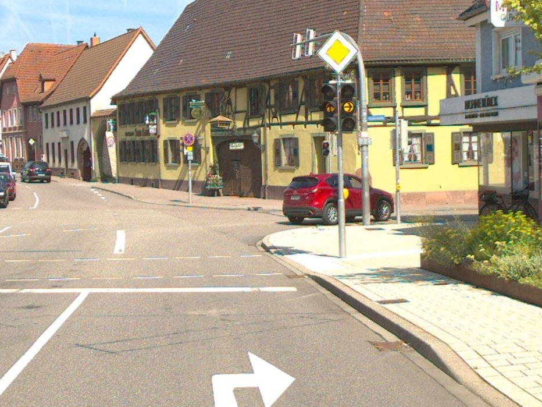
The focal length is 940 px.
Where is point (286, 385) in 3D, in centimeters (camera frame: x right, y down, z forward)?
(12, 132, 722)

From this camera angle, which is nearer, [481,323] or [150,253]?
[481,323]

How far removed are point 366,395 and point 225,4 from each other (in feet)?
173

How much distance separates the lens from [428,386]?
286 inches

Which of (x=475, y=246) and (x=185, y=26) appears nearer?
(x=475, y=246)

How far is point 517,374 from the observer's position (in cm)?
746

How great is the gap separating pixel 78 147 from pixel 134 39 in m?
9.79

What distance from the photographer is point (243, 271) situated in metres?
16.8

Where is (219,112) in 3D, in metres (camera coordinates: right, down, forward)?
(-2.97, -5.03, 54.11)

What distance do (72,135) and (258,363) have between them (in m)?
71.7

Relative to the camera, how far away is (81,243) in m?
24.8

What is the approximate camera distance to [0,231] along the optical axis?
99.5 ft

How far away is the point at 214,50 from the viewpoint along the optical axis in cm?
5584

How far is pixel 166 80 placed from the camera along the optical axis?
193ft

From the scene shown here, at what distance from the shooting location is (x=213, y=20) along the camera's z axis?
5859cm

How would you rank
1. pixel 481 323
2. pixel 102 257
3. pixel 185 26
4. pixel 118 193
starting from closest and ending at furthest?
pixel 481 323 → pixel 102 257 → pixel 118 193 → pixel 185 26

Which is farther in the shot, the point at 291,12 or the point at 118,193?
the point at 118,193

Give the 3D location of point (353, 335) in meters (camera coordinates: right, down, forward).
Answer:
(0.83, 1.27, 9.59)

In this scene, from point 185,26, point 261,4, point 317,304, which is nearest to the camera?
point 317,304

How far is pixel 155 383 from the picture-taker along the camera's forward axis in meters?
7.29

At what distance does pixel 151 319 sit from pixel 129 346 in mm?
1989

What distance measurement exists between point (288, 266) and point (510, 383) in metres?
10.6

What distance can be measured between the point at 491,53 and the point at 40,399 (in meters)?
25.3
